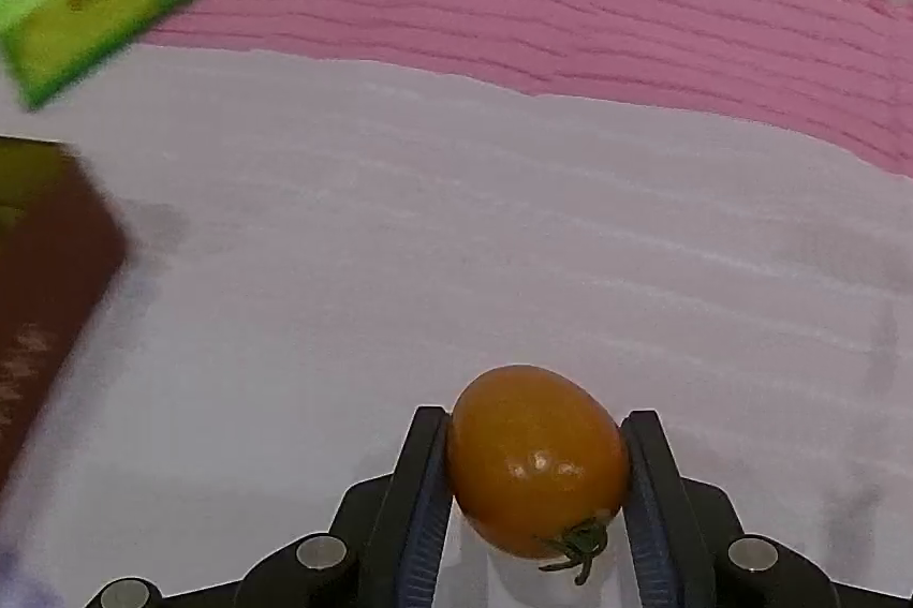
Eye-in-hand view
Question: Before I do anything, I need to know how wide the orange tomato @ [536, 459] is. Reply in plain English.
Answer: The real width of the orange tomato @ [536, 459] is roughly 30 mm.

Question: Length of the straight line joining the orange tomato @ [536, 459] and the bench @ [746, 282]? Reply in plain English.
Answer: Straight-line distance, the orange tomato @ [536, 459] to the bench @ [746, 282]: 124 mm.

